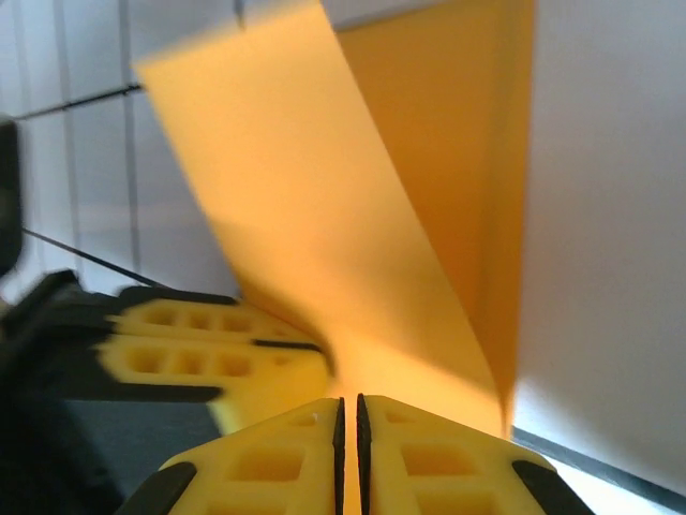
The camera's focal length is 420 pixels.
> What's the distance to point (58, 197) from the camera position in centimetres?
32 cm
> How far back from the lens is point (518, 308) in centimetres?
10 cm
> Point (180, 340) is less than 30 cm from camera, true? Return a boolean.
true
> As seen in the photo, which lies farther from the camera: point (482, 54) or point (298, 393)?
point (298, 393)
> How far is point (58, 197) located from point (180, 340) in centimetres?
27 cm
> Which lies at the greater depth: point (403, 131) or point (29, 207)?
point (29, 207)
